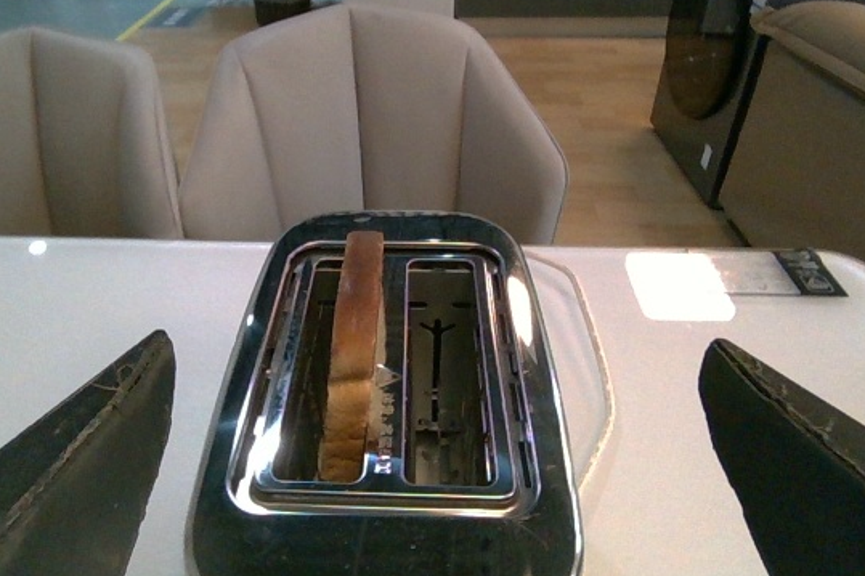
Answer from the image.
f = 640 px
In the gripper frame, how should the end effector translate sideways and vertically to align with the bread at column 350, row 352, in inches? The gripper should go 0.9 in left and 4.7 in down.
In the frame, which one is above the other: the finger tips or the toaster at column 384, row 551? In the frame, the finger tips are above the toaster at column 384, row 551.
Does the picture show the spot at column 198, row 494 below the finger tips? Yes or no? Yes.
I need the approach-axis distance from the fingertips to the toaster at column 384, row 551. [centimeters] Around 5.9 cm to go.
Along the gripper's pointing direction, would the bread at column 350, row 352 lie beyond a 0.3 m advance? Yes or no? no
